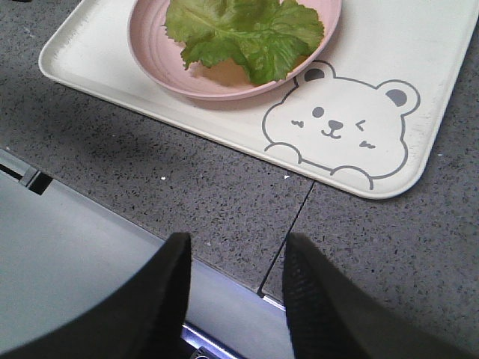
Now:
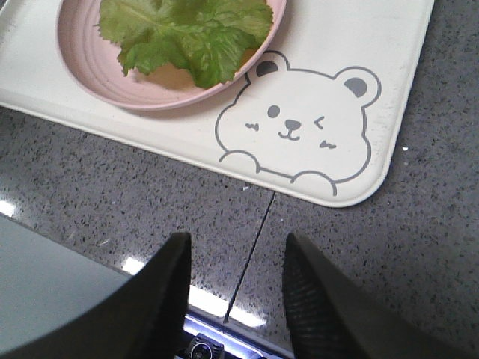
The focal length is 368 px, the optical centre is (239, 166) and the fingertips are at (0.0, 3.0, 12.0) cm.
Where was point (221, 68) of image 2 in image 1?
[275, 68]
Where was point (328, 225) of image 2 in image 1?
[362, 215]
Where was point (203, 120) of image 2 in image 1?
[252, 114]
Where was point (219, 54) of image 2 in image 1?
[275, 56]
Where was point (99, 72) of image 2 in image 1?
[162, 66]
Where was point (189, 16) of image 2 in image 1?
[248, 24]
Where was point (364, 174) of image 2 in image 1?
[400, 173]
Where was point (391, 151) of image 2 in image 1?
[427, 155]
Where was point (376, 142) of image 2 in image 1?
[413, 146]
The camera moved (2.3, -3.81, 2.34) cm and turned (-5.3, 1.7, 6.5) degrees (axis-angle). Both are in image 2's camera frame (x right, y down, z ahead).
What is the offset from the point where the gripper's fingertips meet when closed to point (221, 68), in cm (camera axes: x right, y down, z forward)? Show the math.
Match in image 1: (275, 68)
Lens distortion: small
With the camera's turn undone = (275, 68) rotated by (5.3, -1.7, -6.5) degrees = (251, 28)
Disparity in y = 28 - 68 = -40 px
Pixels from centre = 28 - 166 = -138 px
Depth = (focal length * move down - pixels from centre * move ahead) / disparity = (368 * (-3.81) - (-138) * 2.34) / (-40) = (-1402.08 - (-322.92)) / (-40) = -1079.16 / (-40) = 27.0 cm
Right of the camera = (x - centre x) * depth / focal length = (221 - 239) * 27.0 / 368 = -1.3 cm
Down from the camera = (y - centre y) * depth / focal length = (68 - 166) * 27.0 / 368 = -7.2 cm
Offset = (right, down, depth) - fingertips = (-1.3, -7.2, 27.0) - (0.0, 3.0, 12.0) = (-1.3, -10.2, 15.0) cm
Would the fingertips close on that exact spot? no
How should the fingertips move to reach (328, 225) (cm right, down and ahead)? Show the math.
Match in image 1: (362, 215)
Lens distortion: small
With the camera's turn undone = (362, 215) rotated by (5.3, -1.7, -6.5) degrees = (352, 167)
Disparity in y = 167 - 225 = -58 px
Pixels from centre = 167 - 166 = 1 px
Depth = (focal length * move down - pixels from centre * move ahead) / disparity = (368 * (-3.81) - 1 * 2.34) / (-58) = (-1402.08 - 2.34) / (-58) = -1404.42 / (-58) = 24.2 cm
Right of the camera = (x - centre x) * depth / focal length = (328 - 239) * 24.2 / 368 = 5.9 cm
Down from the camera = (y - centre y) * depth / focal length = (225 - 166) * 24.2 / 368 = 3.9 cm
Offset = (right, down, depth) - fingertips = (5.9, 3.9, 24.2) - (0.0, 3.0, 12.0) = (5.9, 0.9, 12.2) cm
Would the fingertips close on that exact spot? no
